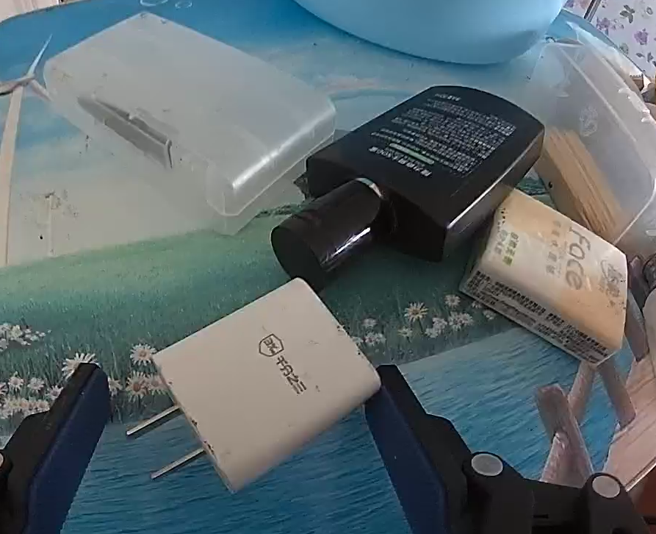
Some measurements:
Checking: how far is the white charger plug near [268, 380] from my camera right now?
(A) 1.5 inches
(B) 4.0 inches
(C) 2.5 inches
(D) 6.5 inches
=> (B)
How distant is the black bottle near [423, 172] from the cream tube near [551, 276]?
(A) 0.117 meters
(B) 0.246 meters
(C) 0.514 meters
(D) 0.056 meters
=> (D)
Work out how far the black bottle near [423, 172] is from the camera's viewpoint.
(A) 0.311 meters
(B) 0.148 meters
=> (B)
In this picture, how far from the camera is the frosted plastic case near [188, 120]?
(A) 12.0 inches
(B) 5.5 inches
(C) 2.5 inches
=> (B)
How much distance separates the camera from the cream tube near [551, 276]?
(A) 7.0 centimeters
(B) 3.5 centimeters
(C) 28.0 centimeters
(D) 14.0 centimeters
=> (D)
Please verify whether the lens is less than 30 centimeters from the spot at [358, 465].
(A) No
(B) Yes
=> (B)
